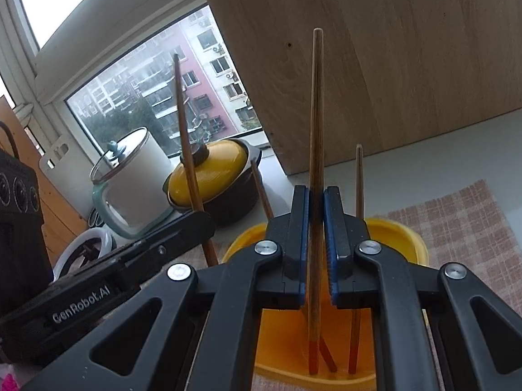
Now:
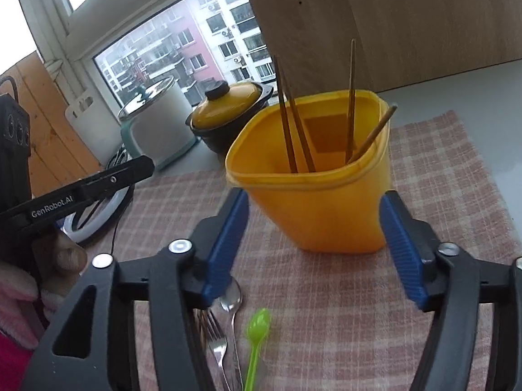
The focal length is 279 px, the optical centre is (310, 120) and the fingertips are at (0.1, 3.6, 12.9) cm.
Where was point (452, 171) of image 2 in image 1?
[485, 268]
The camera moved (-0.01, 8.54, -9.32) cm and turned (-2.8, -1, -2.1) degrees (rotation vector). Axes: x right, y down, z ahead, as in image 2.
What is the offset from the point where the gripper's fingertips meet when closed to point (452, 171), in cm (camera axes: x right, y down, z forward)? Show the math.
Same point in image 1: (485, 268)
Lens distortion: too large to triangulate
Estimated depth ≈ 31.4 cm
Right of the camera ≈ 17.9 cm
Down from the camera ≈ 6.5 cm
From the fingertips = (right, down, depth) − fingertips = (17.9, 6.5, 31.4) − (0.1, 3.6, 12.9) = (17.8, 2.9, 18.5) cm
Between the fingers? no
